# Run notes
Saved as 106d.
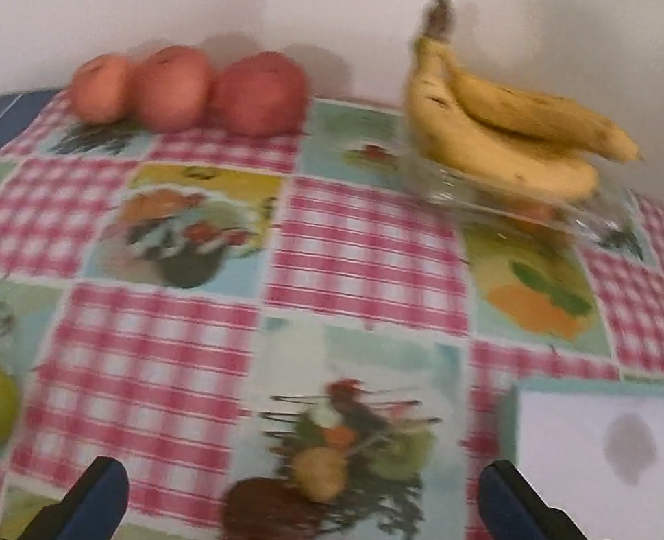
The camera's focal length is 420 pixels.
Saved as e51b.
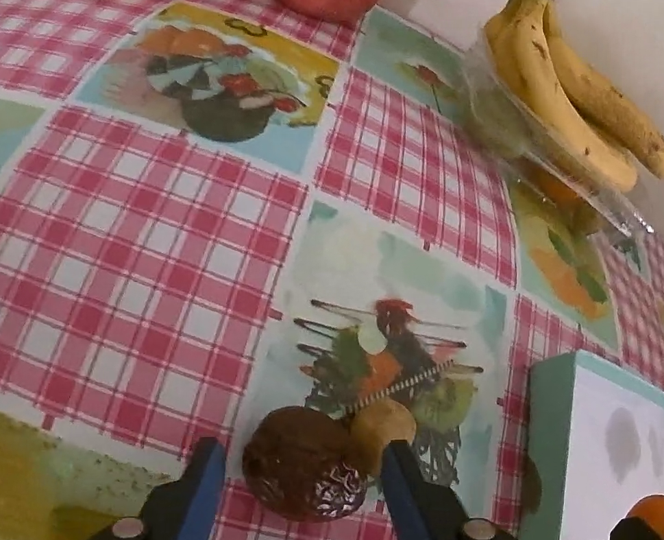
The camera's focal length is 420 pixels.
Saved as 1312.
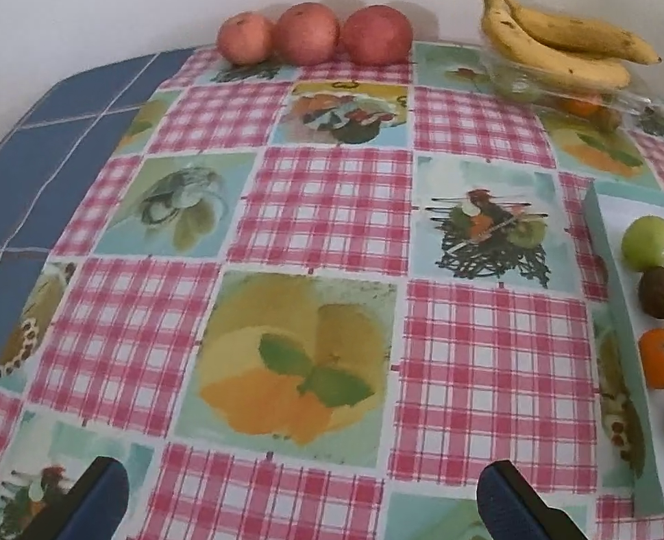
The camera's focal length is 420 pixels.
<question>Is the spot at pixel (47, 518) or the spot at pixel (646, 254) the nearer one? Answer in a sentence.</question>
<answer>It looks like the spot at pixel (47, 518) is nearer.</answer>
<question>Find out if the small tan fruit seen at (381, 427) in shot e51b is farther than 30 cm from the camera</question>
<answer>nope</answer>
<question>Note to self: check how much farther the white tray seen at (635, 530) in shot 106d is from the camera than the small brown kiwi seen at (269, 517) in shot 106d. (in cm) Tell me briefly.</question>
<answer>Estimated 2.3 cm.</answer>
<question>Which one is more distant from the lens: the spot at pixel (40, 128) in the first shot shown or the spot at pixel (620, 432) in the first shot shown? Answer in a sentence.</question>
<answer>The more distant is the spot at pixel (40, 128) in the first shot shown.</answer>
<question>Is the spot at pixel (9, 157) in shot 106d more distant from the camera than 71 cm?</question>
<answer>nope</answer>
